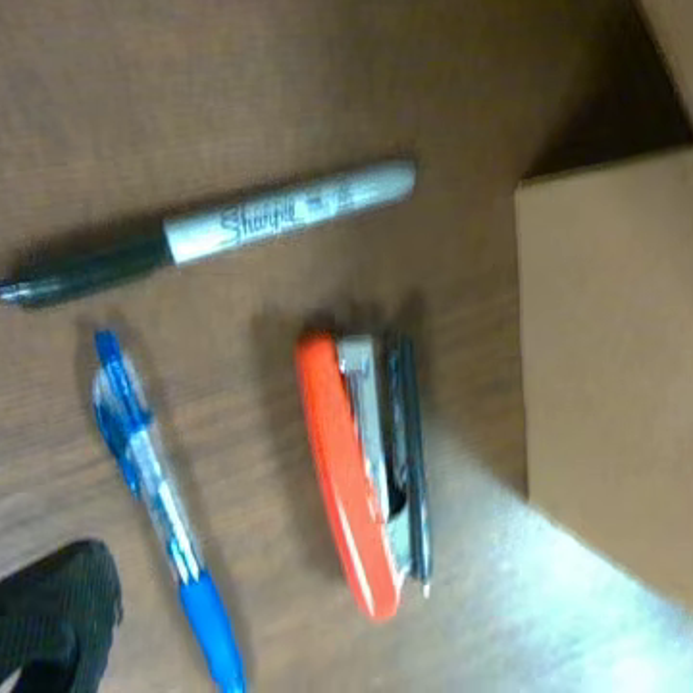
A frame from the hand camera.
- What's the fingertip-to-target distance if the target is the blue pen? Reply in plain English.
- About 14.3 centimetres.
